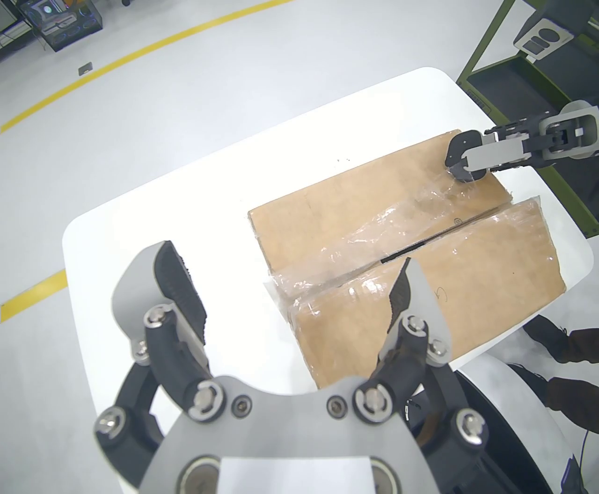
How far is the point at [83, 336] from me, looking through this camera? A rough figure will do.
Around 40 cm
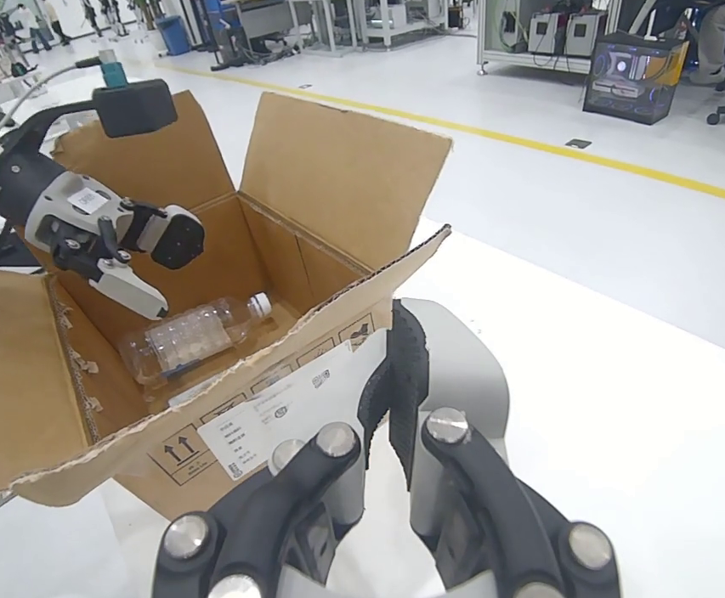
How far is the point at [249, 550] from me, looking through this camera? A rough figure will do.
Around 6 cm
